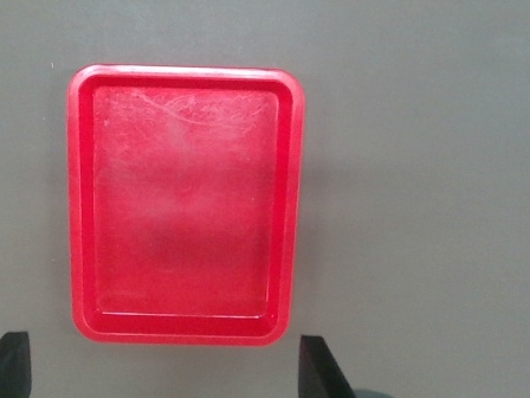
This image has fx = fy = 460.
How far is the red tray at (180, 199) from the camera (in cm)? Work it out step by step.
True size ≈ 33.2 cm
Edges: (179, 344), (187, 67)
Size in pixels = √((187 - 179)² + (344 - 67)²) = 277 px
Distance from the camera = focal length · true size / size in pixels = 460 · 33.2 / 277 = 55.1 cm
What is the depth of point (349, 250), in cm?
57.0
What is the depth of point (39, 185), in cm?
55.6
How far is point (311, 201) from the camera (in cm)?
55.8
